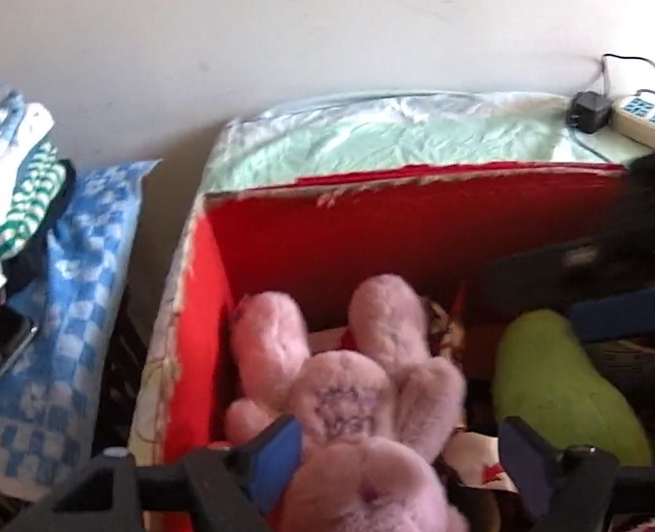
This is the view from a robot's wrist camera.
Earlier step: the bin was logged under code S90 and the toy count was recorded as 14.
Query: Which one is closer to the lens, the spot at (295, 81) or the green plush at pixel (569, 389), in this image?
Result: the green plush at pixel (569, 389)
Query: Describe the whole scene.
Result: A box with a red interior holds a pink stuffed toy, a smooth green object and other items, with dark gripper jaws reaching in from the edges. Behind it is a surface with a shiny pale green cover against a plain wall. To the left, folded clothes and a dark device rest on a blue cloth.
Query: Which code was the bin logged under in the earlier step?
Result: S90
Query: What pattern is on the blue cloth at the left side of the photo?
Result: A blue and white check
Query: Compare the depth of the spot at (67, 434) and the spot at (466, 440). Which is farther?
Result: the spot at (67, 434)
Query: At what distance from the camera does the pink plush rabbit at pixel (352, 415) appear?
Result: 0.173 metres
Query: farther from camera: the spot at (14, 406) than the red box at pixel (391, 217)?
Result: yes
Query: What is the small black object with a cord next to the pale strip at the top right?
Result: It is a power adapter.
